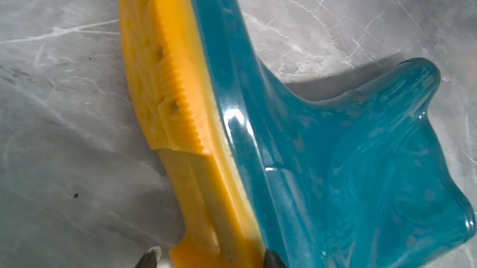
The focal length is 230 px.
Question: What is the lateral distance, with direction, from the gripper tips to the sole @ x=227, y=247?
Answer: 0.5 cm right

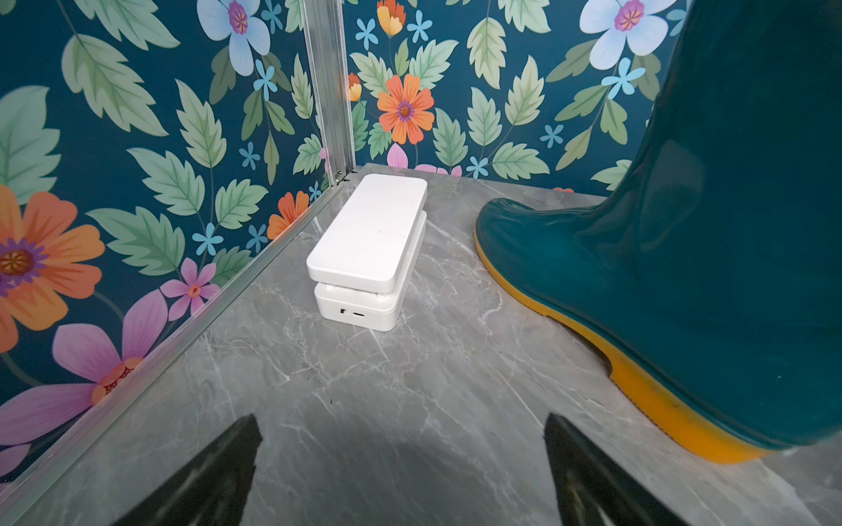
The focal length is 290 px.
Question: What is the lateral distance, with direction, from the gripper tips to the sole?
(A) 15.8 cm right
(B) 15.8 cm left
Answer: A

